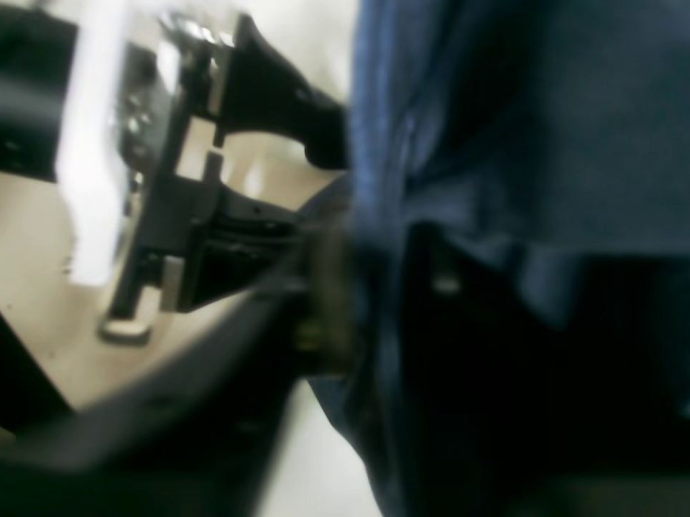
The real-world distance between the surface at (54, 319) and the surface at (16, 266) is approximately 5.3cm.
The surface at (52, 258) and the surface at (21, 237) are 3.4cm apart.
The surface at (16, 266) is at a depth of 28.4cm.
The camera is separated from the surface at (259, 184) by 24.7cm.
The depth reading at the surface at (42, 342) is 26.4cm.
